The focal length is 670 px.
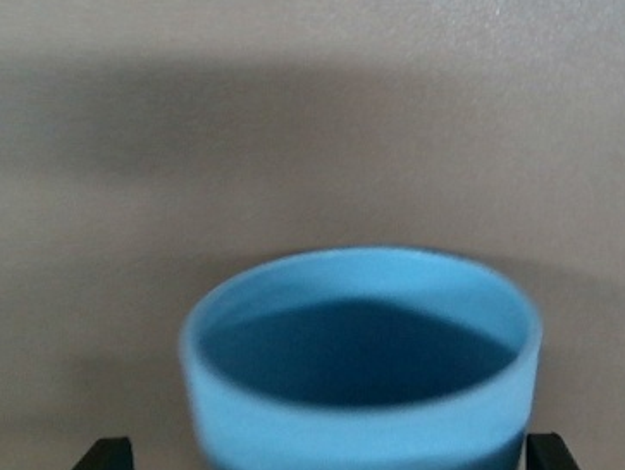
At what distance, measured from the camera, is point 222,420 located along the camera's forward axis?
0.135 meters

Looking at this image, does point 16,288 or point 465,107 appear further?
point 16,288

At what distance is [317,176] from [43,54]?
78 mm

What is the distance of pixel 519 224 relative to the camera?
174 millimetres

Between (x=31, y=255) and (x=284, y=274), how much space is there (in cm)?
7.4

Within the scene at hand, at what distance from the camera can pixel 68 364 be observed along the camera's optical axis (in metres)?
0.205

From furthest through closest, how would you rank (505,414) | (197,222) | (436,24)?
(197,222), (436,24), (505,414)

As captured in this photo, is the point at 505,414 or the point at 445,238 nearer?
the point at 505,414

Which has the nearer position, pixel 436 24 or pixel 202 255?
pixel 436 24

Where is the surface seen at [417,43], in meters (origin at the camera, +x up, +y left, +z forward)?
(0.048, -0.027, 0.165)

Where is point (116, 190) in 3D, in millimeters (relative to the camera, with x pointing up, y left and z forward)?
(12, 53, 187)

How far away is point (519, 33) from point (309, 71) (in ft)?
0.177

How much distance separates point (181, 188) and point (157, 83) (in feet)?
0.093

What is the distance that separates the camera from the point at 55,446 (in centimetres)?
21.4

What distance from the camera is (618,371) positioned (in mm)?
183

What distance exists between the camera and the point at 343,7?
16.5cm

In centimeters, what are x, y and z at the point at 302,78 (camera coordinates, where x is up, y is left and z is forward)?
(4.0, 0.2, 17.1)

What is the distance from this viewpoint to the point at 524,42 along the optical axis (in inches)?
6.35

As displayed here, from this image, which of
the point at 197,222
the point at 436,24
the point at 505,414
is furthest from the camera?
the point at 197,222

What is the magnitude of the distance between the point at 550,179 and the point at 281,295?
7.7cm

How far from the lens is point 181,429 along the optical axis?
8.11 inches

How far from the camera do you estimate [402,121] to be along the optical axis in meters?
0.171

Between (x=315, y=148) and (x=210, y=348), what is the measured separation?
57 millimetres
